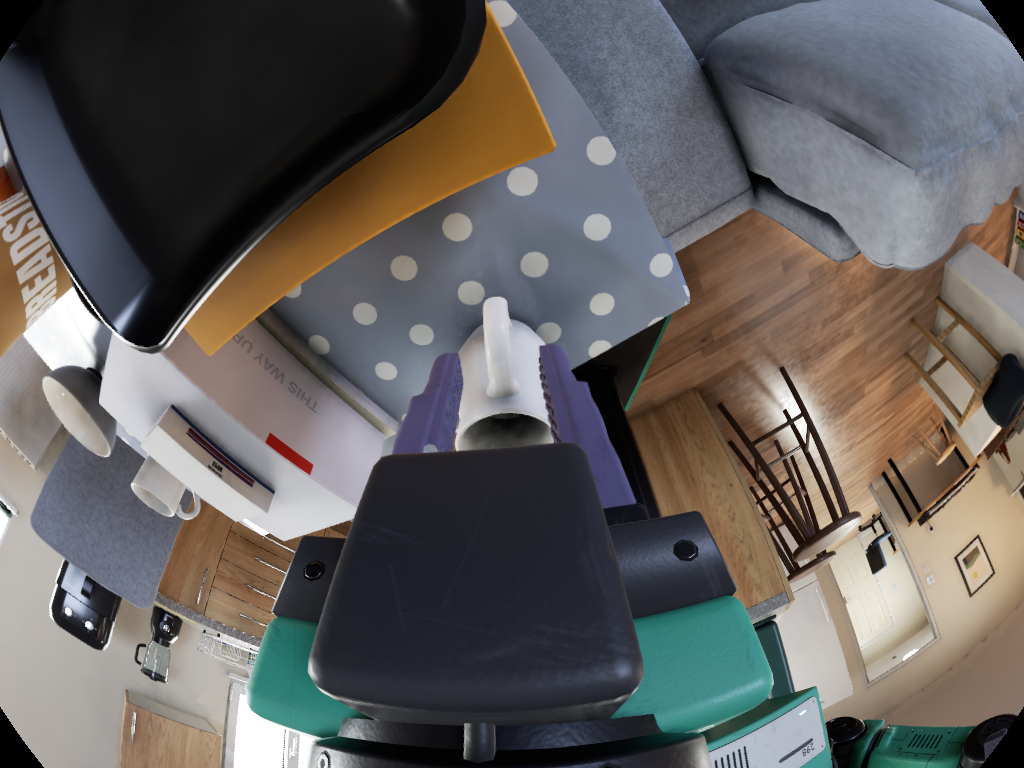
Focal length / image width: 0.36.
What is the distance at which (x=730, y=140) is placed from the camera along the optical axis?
374 millimetres

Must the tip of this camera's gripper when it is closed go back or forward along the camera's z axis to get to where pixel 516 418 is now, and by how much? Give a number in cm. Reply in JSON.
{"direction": "forward", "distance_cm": 10.5}

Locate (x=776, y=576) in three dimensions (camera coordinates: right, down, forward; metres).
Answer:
(0.766, 0.558, 0.757)

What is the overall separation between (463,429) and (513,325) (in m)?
0.09

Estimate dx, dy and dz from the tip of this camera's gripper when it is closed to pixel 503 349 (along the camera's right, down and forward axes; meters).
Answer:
(0.001, -0.008, 0.012)

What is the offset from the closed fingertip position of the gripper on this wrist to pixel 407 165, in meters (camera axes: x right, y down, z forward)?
(-0.018, -0.040, -0.099)

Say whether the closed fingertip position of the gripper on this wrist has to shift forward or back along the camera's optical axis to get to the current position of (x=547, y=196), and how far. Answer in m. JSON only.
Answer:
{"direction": "forward", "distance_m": 0.042}

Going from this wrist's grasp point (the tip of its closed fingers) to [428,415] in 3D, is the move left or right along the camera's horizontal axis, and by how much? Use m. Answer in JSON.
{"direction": "left", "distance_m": 0.022}

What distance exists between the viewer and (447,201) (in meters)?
0.21

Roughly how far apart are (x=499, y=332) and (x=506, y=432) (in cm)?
10.0

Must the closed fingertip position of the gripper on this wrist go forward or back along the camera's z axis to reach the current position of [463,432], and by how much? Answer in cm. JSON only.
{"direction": "forward", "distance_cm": 3.2}

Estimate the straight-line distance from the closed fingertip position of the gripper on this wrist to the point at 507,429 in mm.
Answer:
103

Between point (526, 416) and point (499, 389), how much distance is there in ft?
0.27

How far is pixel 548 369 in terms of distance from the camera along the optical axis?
0.465 feet

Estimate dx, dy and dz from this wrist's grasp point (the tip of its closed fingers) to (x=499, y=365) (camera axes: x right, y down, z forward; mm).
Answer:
(-1, 0, 14)

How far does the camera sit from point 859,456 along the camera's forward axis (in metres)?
2.02

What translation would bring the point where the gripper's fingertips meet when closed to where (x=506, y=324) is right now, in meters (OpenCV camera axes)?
(0.003, -0.021, 0.013)

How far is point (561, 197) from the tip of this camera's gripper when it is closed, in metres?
0.12

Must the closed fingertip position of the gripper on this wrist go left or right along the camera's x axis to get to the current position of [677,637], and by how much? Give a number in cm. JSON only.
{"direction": "right", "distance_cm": 2.9}

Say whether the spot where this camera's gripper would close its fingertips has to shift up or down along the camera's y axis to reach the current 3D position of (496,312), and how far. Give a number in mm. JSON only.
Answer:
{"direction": "up", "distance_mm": 28}
